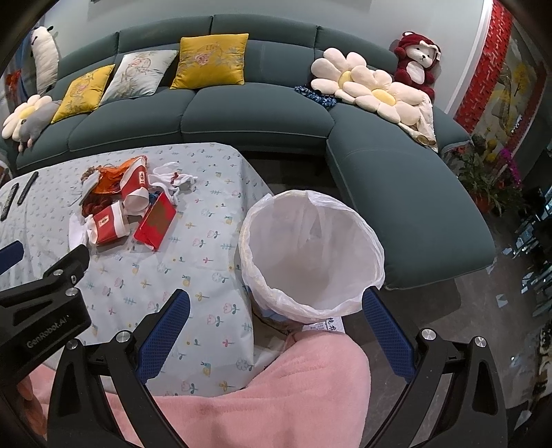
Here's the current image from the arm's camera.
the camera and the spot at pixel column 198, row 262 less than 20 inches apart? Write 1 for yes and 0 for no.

1

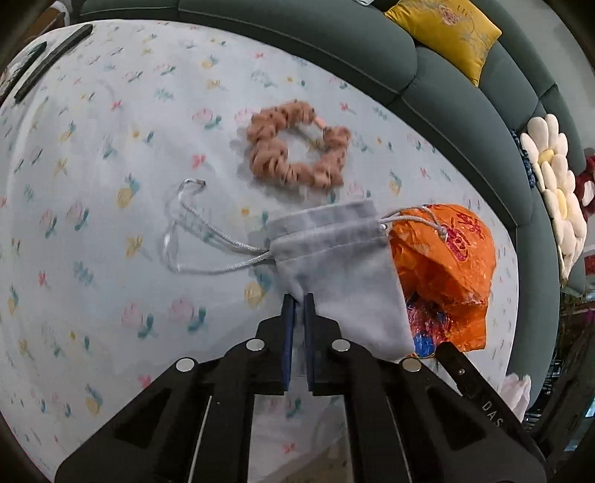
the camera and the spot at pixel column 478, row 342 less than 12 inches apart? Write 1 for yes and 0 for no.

1

